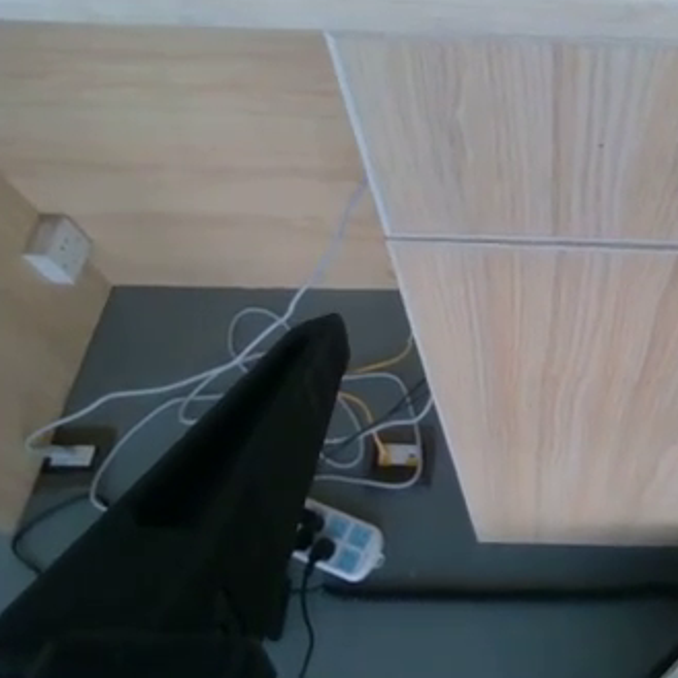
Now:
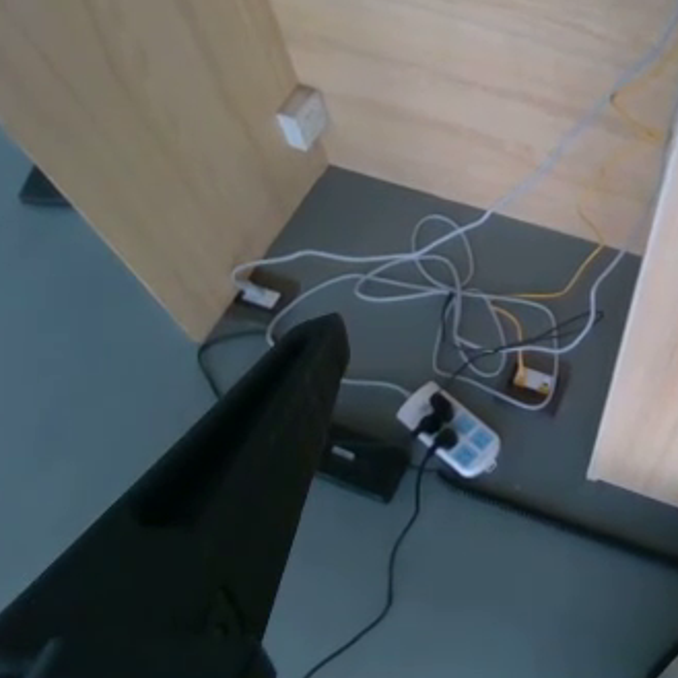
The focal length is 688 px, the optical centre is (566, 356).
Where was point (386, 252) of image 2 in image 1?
[203, 369]
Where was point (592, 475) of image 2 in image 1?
[482, 538]
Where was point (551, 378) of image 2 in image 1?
[415, 447]
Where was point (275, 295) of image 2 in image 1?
[89, 450]
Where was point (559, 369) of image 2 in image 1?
[421, 436]
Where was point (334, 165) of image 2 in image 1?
[119, 285]
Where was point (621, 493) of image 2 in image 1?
[517, 548]
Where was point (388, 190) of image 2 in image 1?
[187, 296]
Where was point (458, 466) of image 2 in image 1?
[343, 573]
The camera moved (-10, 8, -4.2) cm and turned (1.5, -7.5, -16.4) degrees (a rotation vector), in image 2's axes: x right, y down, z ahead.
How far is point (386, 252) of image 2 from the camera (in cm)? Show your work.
In image 1: (203, 369)
Lens distortion: small
With the camera's turn undone = (203, 369) rotated by (-1.5, 7.5, 16.4) degrees = (318, 301)
Disparity in x = 318 - 386 = -68 px
Pixels from centre = 318 - 566 = -248 px
Depth = (focal length × move right - pixels from centre × move ahead) / disparity = (688 × (-10) - (-248) × (-4.2)) / (-68) = (-6880 - 1041.6) / (-68) = -7921.6 / (-68) = 116.5 cm
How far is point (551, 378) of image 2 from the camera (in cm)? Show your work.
In image 1: (415, 447)
Lens distortion: small
With the camera's turn undone = (415, 447) rotated by (-1.5, 7.5, 16.4) degrees = (484, 430)
Disparity in x = 484 - 551 = -67 px
Pixels from centre = 484 - 566 = -82 px
Depth = (focal length × move right - pixels from centre × move ahead) / disparity = (688 × (-10) - (-82) × (-4.2)) / (-67) = (-6880 - 344.4) / (-67) = -7224.4 / (-67) = 107.8 cm
